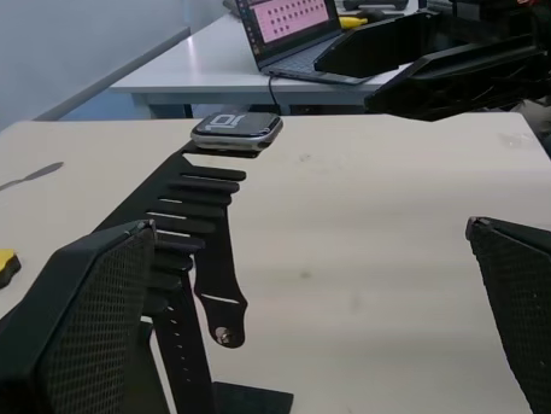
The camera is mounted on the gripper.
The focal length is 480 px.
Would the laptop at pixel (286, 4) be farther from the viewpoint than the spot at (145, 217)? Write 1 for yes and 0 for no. 1
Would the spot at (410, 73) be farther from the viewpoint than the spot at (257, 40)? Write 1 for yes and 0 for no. 0
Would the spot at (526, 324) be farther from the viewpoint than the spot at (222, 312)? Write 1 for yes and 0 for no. 0
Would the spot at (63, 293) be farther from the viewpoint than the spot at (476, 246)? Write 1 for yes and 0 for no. 0
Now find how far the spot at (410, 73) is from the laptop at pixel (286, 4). 89.4 cm
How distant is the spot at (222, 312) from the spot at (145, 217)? 6.2 cm
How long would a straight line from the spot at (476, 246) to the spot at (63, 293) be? 8.1 cm
